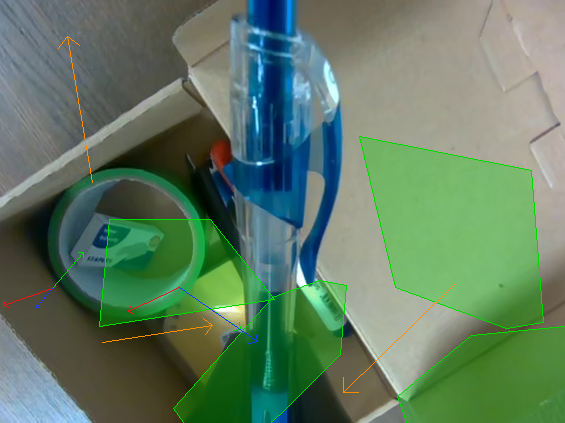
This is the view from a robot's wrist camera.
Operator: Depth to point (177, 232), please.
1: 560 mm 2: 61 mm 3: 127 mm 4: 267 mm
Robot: 4
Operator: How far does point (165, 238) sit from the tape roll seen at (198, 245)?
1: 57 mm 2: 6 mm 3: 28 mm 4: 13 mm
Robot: 1
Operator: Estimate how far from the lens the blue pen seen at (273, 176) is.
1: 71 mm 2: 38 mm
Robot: 1
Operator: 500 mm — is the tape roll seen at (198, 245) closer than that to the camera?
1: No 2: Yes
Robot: 2
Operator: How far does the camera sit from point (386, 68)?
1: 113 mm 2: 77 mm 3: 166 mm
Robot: 3
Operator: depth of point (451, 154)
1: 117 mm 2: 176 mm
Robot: 2
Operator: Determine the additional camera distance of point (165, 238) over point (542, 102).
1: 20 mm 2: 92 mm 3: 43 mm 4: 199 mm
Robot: 2
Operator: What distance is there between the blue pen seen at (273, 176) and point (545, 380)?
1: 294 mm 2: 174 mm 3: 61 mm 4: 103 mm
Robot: 2
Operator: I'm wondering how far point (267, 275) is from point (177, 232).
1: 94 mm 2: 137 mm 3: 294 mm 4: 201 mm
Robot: 4
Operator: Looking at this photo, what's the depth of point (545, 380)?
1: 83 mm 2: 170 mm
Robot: 2
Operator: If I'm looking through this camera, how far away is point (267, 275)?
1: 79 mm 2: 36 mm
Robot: 1
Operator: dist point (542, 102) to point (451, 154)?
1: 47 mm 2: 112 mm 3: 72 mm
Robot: 1
